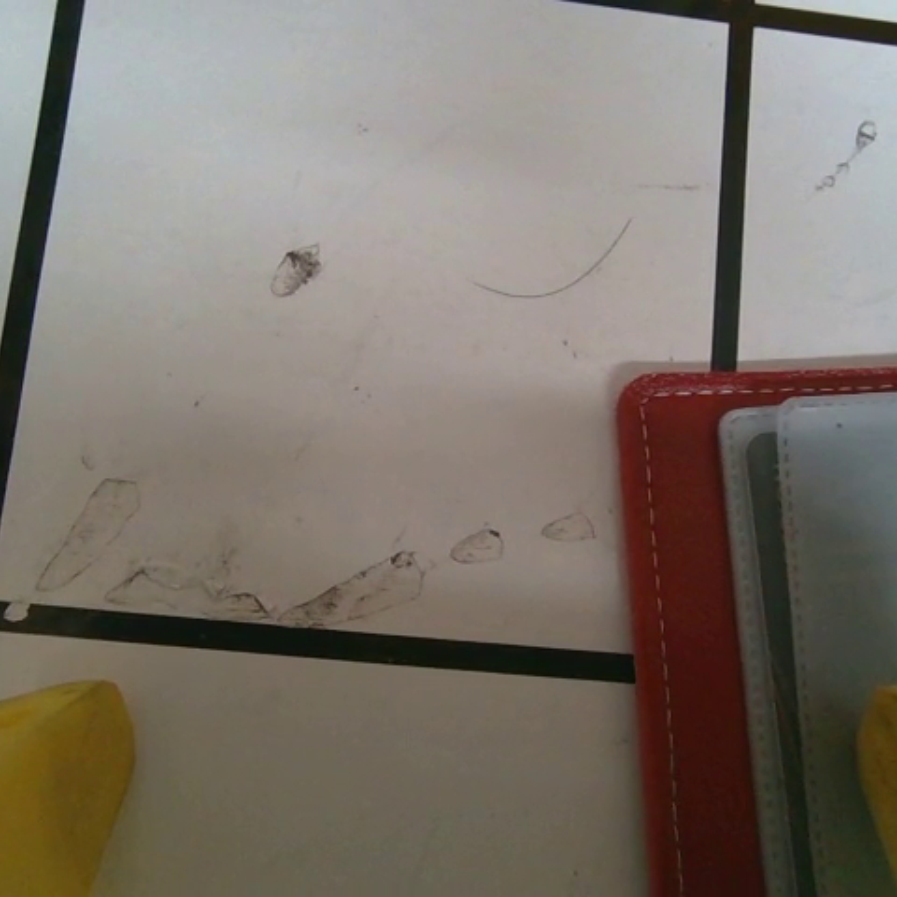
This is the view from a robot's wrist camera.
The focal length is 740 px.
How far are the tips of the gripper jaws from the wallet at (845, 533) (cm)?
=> My estimate: 5.2 centimeters.
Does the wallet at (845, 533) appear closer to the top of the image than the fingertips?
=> Yes.
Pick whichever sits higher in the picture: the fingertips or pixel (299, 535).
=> Pixel (299, 535) is higher in the picture.
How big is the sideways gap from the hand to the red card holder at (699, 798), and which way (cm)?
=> Maybe 2.7 centimeters to the right.
